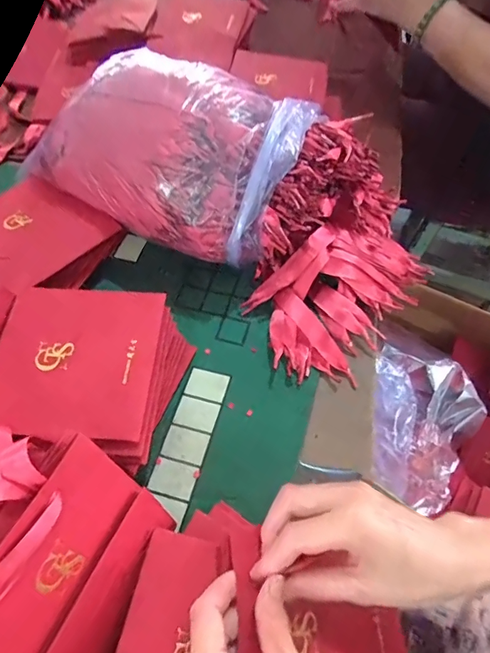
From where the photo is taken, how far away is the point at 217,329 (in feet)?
1.51

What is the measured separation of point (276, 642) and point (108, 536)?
0.13m

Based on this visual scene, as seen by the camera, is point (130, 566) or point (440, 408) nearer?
point (130, 566)

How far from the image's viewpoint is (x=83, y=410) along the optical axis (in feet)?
1.14

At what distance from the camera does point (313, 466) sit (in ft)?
1.31

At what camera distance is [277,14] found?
980mm

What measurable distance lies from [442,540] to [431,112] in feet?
2.37

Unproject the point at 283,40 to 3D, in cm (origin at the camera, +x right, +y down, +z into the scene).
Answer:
(9.2, -68.0, 103.7)

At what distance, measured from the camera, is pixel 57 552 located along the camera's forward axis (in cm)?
27.2

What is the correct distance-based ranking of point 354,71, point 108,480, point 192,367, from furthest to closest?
point 354,71 > point 192,367 > point 108,480

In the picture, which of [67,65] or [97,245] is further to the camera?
[67,65]

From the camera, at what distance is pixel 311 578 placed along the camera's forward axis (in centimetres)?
28.5

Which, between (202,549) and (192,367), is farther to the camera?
(192,367)

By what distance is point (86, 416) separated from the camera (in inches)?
13.57

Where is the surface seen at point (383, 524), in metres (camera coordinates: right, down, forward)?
(0.087, 0.125, 0.275)

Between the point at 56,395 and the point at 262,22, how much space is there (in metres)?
1.04

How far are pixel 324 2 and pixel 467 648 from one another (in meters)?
0.84

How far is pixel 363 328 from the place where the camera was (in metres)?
0.45

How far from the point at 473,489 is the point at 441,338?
0.961 feet

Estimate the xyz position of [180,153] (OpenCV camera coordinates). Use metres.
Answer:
(-0.061, -0.165, 0.417)

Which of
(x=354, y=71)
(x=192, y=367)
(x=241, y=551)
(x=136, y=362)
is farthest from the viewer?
(x=354, y=71)

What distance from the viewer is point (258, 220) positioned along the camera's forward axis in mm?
435

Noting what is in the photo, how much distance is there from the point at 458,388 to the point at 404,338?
128 mm
